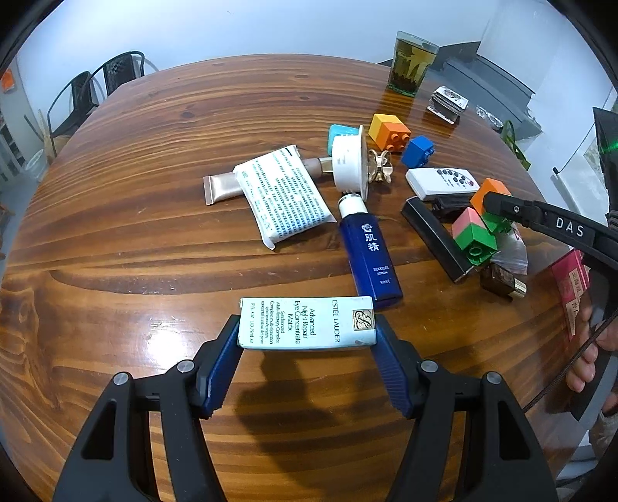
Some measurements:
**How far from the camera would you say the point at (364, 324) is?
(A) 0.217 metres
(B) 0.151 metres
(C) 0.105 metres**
(C) 0.105 metres

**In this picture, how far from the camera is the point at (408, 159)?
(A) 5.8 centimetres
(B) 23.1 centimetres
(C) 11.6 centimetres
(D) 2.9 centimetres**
(B) 23.1 centimetres

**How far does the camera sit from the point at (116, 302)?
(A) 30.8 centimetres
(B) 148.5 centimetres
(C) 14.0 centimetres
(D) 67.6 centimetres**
(C) 14.0 centimetres

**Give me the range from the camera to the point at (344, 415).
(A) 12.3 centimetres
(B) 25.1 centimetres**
(A) 12.3 centimetres

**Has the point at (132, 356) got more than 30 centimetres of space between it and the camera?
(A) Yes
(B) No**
(B) No

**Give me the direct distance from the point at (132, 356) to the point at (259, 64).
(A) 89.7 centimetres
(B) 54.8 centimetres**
(B) 54.8 centimetres

